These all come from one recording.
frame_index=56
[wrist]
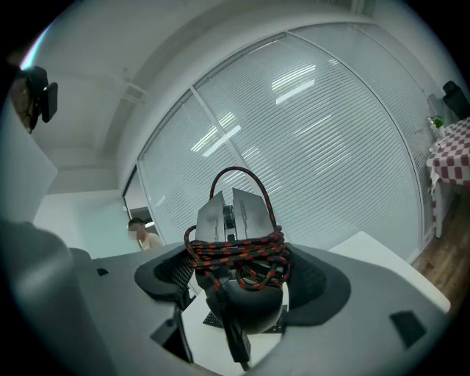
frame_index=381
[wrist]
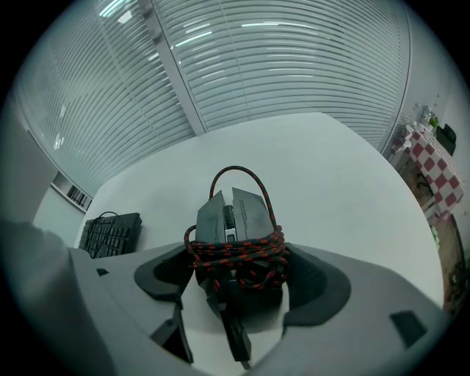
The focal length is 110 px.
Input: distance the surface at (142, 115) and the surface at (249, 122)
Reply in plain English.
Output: 378 millimetres
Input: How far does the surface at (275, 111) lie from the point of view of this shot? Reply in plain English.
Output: Estimated at 329 millimetres.
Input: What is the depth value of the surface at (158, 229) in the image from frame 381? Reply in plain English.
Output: About 176 millimetres.
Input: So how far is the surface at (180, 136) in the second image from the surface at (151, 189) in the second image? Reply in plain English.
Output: Somewhere around 230 millimetres.
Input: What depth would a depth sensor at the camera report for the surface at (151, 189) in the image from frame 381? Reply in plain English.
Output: Roughly 248 millimetres from the viewpoint.
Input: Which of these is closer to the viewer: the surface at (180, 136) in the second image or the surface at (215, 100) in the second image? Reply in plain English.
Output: That's the surface at (215, 100) in the second image.
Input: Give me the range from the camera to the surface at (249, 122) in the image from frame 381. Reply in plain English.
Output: Somewhere near 316 millimetres.
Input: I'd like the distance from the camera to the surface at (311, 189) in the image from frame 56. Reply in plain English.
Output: 603 millimetres, roughly.
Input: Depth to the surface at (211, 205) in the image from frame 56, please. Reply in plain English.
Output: I'd estimate 117 millimetres.
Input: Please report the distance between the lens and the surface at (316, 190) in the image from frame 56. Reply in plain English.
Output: Maybe 594 millimetres.
